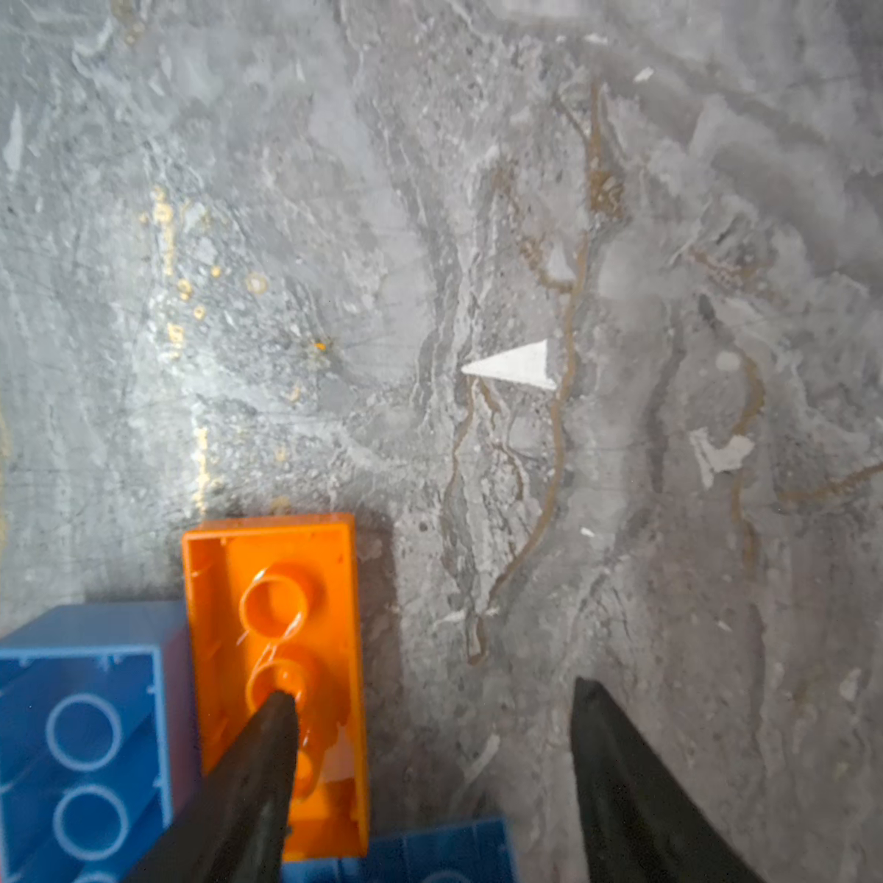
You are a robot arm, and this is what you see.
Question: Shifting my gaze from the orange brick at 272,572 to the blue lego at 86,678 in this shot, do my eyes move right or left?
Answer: left

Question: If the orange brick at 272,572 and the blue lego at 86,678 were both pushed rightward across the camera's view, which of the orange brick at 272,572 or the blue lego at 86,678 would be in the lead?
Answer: the orange brick

